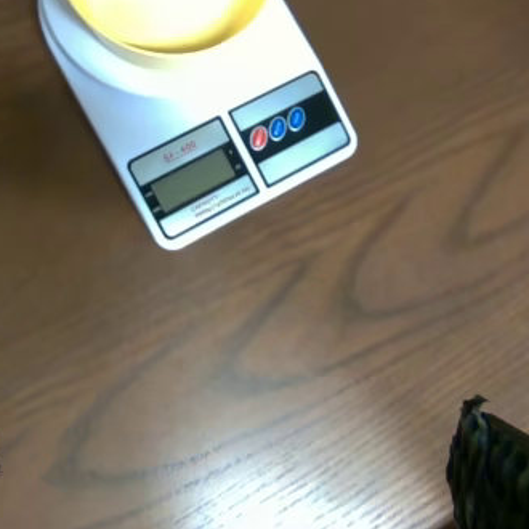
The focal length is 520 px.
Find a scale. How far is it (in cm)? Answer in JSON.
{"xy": [223, 127], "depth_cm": 33.3}
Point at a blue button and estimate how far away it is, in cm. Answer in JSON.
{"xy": [297, 116], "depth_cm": 34.3}
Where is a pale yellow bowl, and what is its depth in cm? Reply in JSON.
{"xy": [165, 12], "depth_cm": 31.8}
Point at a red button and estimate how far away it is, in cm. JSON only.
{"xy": [258, 140], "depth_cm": 33.8}
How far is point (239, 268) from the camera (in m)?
0.34
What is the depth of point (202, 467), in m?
0.33
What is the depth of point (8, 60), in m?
0.34
